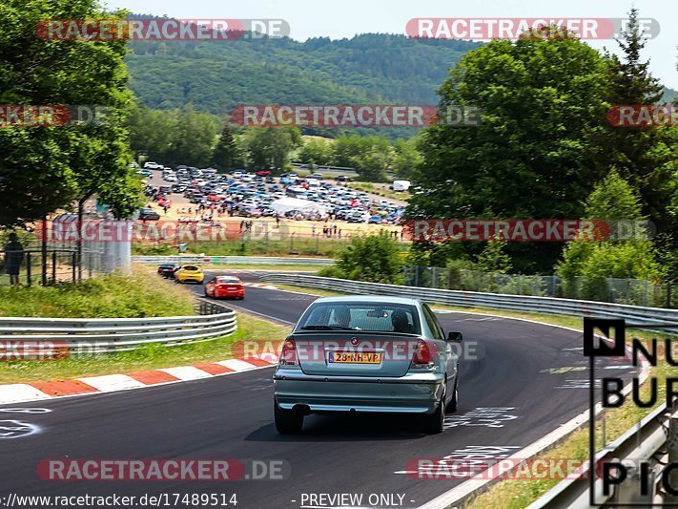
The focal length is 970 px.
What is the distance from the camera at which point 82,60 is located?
2563cm

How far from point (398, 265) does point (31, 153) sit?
34576 mm

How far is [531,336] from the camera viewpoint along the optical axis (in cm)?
2763

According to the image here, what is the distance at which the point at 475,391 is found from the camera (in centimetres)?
1517

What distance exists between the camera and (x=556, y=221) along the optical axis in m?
53.7

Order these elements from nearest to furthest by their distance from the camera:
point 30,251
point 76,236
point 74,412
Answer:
1. point 74,412
2. point 30,251
3. point 76,236

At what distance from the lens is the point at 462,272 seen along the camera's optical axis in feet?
157

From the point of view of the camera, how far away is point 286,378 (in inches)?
413

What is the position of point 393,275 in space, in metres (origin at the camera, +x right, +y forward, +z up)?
(3.15, 56.15, -1.22)

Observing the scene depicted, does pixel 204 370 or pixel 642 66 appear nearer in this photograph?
pixel 204 370

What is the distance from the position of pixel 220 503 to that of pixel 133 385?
29.7ft

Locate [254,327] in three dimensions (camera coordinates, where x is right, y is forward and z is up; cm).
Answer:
(-289, 3314, -247)

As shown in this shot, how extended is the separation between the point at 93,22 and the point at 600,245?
25236mm

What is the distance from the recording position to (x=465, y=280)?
157 feet

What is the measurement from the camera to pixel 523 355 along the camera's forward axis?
21599mm

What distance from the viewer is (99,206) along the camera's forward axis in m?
28.3

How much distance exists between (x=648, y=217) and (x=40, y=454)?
4898 cm

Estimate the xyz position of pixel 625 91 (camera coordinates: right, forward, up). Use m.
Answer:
(15.87, 53.59, 9.05)

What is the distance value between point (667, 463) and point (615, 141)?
163ft

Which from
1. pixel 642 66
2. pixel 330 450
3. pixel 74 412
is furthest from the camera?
pixel 642 66

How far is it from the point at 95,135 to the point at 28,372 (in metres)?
11.1

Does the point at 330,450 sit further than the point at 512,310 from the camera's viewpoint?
No

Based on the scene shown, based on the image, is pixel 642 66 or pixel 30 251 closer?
pixel 30 251
